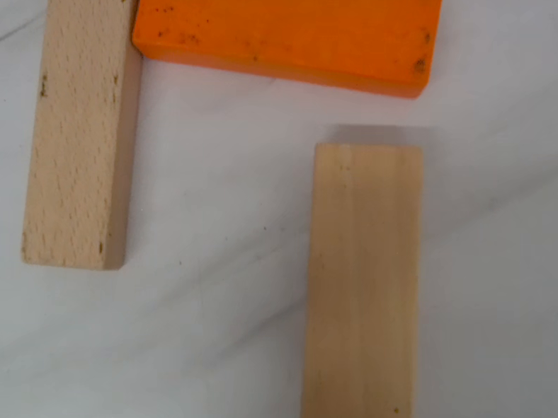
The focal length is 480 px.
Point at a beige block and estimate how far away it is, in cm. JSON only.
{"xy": [89, 58], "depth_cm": 14.9}
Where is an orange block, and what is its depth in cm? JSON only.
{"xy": [335, 28], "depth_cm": 13.8}
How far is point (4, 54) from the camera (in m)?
0.171
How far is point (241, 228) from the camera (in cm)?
15.1
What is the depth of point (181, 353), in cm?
15.1
